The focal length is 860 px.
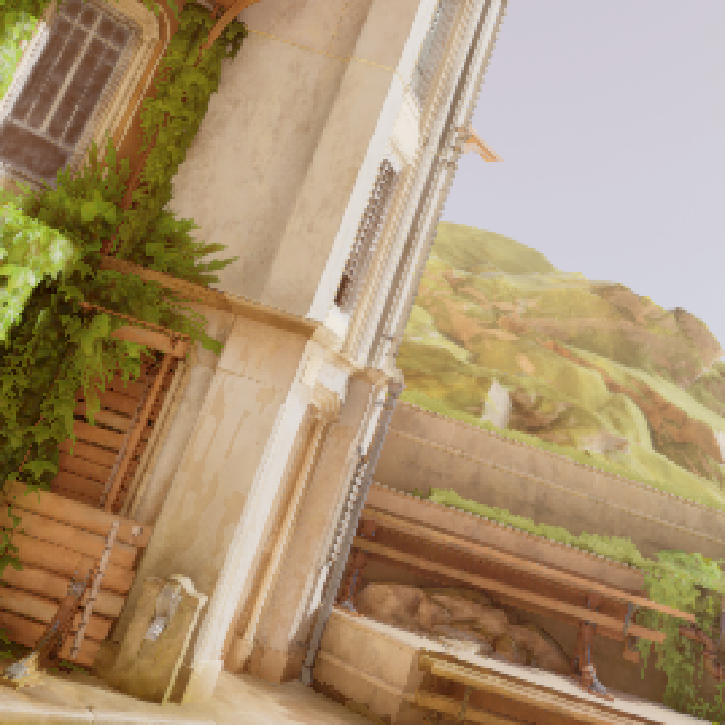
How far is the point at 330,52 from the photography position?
40.0 ft

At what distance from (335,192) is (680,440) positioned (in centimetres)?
1760

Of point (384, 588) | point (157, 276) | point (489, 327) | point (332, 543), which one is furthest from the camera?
point (489, 327)

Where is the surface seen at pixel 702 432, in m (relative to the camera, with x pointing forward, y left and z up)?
(25.36, -10.05, -1.87)

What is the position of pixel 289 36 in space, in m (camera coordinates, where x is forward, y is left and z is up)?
(12.23, 1.06, 4.87)

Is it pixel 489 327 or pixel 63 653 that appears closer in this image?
pixel 63 653

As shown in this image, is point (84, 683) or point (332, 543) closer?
point (84, 683)

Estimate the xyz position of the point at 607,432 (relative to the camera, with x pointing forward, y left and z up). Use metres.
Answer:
(21.45, -6.11, -1.55)

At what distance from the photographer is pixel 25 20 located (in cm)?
1063

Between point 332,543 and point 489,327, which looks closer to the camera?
point 332,543

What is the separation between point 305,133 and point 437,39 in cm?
399

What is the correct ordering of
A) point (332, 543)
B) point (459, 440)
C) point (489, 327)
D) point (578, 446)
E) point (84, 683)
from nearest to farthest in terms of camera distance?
point (84, 683) < point (332, 543) < point (459, 440) < point (578, 446) < point (489, 327)

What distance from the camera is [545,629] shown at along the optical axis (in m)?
15.6

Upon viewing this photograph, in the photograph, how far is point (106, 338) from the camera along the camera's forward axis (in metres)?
11.4

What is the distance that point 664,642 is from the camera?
15397mm

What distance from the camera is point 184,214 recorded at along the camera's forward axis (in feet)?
38.8

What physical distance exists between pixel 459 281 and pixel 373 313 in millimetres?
16680

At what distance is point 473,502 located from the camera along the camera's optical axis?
1613 cm

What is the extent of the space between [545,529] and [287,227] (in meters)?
8.10

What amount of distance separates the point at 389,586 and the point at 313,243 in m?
6.17

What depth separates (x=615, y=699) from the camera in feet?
46.7

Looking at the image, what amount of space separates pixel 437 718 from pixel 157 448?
5.26 metres

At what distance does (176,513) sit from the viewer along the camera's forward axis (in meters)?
11.0
